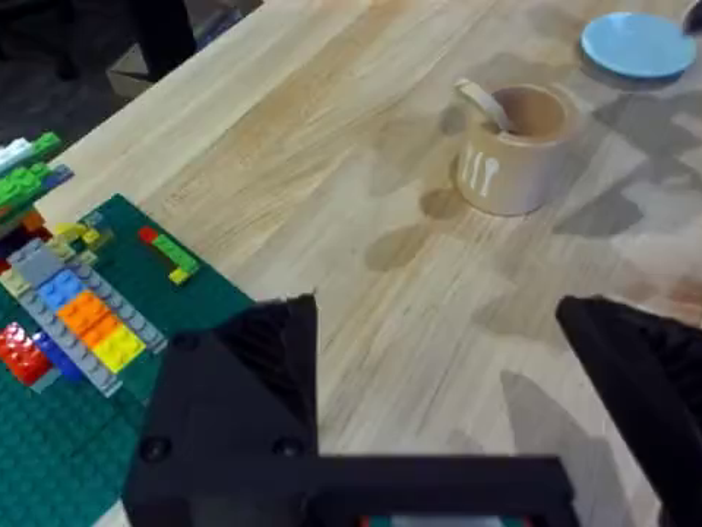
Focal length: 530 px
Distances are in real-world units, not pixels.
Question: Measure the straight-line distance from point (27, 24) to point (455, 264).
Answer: 2.426 meters

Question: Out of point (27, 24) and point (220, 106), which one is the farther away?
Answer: Point (27, 24)

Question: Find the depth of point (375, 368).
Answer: 0.278 meters

